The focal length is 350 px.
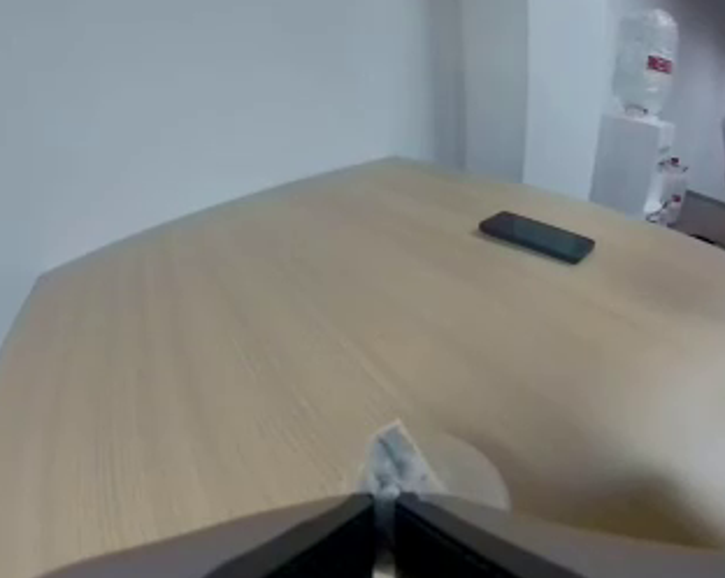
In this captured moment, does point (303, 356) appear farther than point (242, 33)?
No

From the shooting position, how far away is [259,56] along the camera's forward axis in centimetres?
73.3

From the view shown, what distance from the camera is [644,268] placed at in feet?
1.231

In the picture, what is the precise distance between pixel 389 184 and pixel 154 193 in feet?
1.739

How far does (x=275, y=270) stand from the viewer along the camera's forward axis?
0.466m

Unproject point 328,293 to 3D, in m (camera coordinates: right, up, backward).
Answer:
(-0.038, -0.005, -0.399)

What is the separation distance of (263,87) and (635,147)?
4.641 feet

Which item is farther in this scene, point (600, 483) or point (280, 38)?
point (280, 38)

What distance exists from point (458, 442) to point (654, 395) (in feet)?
0.548

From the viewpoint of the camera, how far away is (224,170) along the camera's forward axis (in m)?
0.802

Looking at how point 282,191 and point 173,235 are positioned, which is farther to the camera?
point 282,191

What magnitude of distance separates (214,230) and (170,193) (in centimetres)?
22.3

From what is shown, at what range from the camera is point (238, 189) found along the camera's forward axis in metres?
0.835

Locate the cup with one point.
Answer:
[472, 481]

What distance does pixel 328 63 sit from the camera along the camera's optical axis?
2.693 feet

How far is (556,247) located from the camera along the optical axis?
0.419 metres

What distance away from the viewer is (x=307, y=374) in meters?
0.291

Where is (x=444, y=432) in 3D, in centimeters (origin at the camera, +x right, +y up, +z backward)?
(5.7, -9.9, -22.6)
